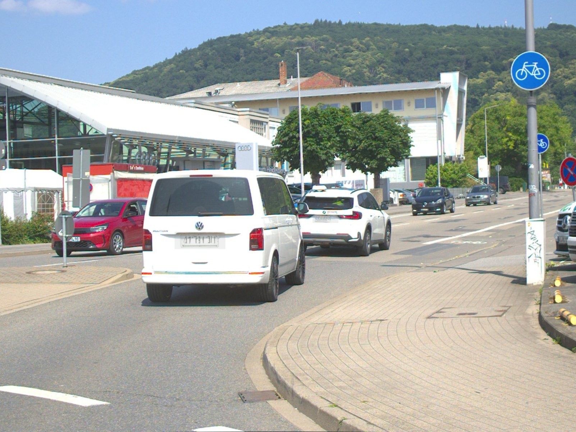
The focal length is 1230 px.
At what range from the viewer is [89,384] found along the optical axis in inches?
430

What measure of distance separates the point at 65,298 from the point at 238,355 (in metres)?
7.26

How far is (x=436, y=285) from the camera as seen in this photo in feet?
67.1

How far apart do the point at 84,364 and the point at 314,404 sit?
13.1 ft

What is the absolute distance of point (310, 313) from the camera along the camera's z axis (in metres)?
16.9

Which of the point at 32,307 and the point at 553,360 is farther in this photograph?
the point at 32,307

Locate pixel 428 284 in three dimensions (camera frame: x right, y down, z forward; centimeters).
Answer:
(231, 113, 2037)

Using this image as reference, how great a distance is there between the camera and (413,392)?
9.25 m

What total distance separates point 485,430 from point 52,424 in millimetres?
3114

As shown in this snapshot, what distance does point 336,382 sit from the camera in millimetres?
9915

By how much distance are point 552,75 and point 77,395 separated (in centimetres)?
1125

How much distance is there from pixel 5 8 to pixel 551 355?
30.1m

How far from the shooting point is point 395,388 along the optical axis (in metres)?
9.50

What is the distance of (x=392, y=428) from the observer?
7871mm

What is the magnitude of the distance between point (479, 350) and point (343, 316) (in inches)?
179

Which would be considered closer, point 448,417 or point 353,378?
point 448,417

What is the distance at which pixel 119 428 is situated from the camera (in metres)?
8.52

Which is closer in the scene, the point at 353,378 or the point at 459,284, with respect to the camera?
the point at 353,378

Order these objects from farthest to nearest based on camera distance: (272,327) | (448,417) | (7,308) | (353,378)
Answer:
(7,308) → (272,327) → (353,378) → (448,417)

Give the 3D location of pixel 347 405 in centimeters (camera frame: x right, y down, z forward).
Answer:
(42, 133, 874)

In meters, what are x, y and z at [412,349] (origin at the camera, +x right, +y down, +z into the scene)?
(1.19, 1.27, 11.83)

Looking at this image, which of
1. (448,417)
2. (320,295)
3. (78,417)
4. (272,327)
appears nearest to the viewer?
(448,417)

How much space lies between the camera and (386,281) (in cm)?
2188
